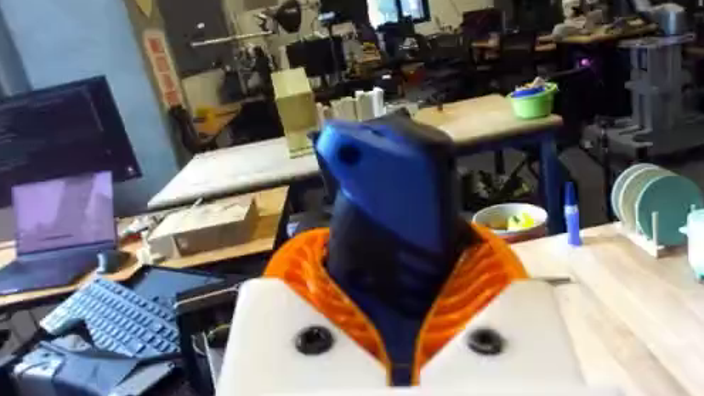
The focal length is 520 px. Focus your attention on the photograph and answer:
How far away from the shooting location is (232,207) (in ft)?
5.572

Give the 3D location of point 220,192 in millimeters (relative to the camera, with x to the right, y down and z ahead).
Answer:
(-521, -23, 2126)

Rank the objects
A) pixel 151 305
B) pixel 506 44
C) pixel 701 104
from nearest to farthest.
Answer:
pixel 151 305, pixel 701 104, pixel 506 44

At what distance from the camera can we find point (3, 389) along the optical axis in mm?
523

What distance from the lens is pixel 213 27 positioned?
4677mm

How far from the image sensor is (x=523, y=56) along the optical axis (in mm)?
4320

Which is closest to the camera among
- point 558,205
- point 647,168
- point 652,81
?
point 647,168

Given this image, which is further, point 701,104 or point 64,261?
point 701,104

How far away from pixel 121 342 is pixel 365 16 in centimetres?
469.2

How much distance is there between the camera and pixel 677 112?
356.9cm

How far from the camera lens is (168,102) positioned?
329.3 centimetres

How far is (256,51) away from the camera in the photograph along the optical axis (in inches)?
194.98

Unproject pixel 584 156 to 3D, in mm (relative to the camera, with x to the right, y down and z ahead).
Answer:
(1766, -314, 3833)

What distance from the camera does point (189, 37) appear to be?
4193mm

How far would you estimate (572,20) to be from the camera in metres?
4.436

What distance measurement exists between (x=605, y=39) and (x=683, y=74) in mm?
642

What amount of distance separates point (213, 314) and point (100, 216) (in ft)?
5.324

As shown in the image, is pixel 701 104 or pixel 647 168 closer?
pixel 647 168

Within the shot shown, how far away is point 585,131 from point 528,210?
3047mm

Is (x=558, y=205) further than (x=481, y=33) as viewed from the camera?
No

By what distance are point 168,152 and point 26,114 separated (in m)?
1.374

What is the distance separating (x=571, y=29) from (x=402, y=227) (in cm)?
486.6

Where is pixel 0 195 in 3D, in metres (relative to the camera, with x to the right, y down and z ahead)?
(-1.169, -0.010, 1.833)
